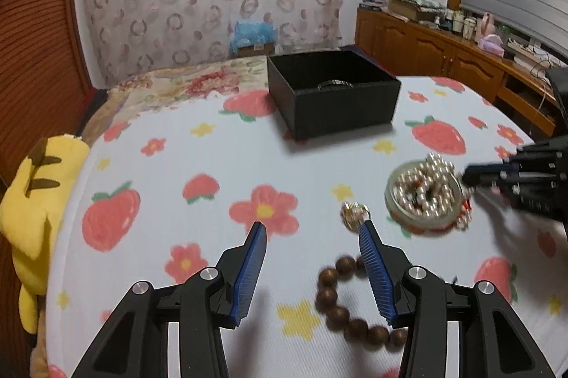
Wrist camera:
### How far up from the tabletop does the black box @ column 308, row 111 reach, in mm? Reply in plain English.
It's 57 millimetres tall.

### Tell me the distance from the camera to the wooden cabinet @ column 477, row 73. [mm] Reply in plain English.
1075 millimetres.

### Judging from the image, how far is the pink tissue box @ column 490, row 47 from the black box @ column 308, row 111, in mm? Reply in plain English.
Best guess: 1457 millimetres.

